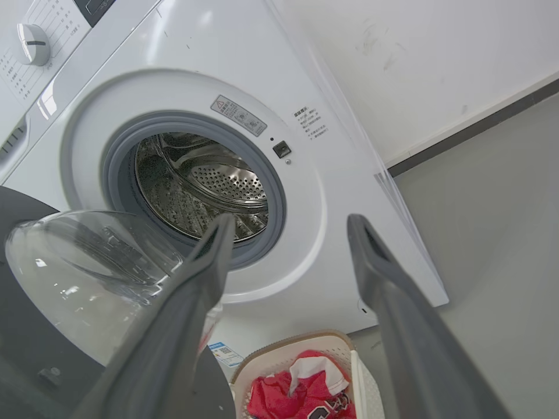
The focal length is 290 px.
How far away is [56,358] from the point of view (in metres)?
0.225

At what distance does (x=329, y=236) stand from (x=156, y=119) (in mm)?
340

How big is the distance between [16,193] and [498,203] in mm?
961

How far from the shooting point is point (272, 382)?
0.594 m

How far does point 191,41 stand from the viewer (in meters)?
0.359

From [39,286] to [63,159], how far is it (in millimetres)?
315

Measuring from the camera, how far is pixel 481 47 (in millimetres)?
804

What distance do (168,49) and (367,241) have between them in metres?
0.391

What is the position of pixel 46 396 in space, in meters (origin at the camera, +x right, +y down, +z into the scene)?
(-0.161, 0.129, 0.192)

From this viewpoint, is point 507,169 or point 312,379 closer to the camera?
point 312,379

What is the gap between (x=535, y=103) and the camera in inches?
33.94

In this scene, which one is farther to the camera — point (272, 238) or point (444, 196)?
point (444, 196)

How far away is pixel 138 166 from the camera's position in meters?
0.595

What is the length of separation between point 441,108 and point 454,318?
0.666 meters

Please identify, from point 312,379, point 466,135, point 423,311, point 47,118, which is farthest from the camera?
point 466,135

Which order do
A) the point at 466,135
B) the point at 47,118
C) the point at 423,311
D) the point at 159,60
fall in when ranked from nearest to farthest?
the point at 423,311
the point at 159,60
the point at 47,118
the point at 466,135

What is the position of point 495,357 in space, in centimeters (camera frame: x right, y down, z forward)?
(37.9, 26.0, 48.4)

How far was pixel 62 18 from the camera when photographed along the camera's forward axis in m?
0.374

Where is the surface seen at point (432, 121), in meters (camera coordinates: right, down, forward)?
(0.509, -0.293, 0.937)

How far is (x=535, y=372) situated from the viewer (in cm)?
43.4

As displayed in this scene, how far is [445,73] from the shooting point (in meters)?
0.854

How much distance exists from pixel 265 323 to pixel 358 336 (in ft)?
0.727
